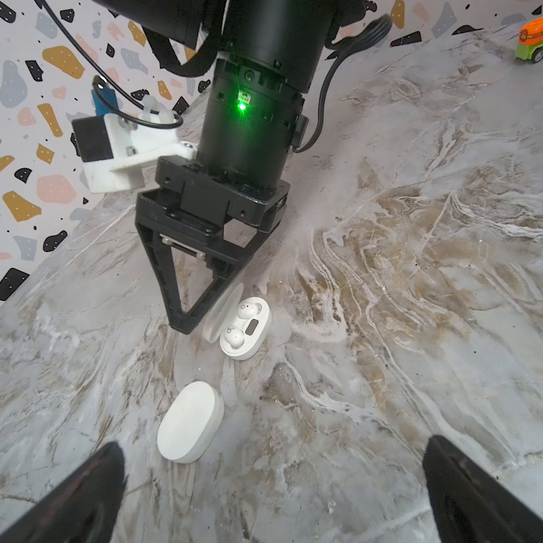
Q: Drag the orange-and-green toy truck horizontally toward the nearest side edge of the frame. Which of its sides is at the front, right or left?
A: right
Q: To slide the orange-and-green toy truck away from the centre of the photo, which side of it should I push, right or left?
A: left
